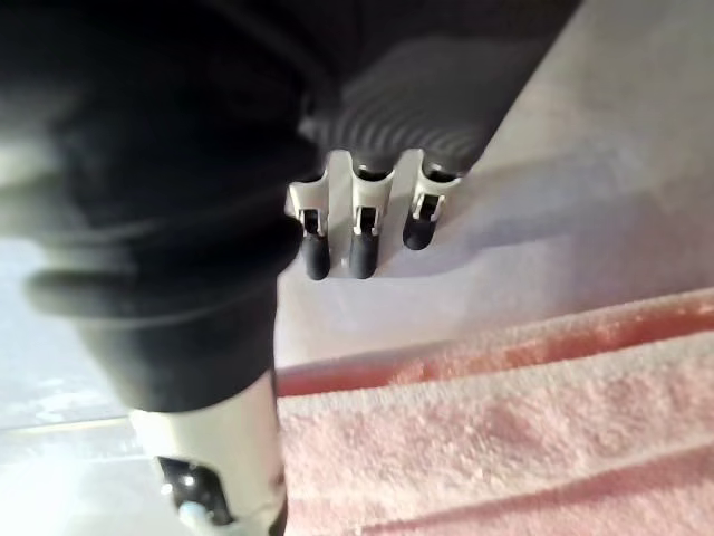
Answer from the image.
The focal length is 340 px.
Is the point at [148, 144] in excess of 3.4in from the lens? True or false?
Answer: False.
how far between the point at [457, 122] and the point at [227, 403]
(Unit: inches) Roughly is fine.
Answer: 3
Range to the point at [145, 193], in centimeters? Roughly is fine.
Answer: 4
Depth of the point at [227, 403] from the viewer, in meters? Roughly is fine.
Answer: 0.06
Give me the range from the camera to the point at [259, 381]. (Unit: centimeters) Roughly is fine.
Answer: 7
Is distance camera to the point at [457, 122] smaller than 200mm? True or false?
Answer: True.
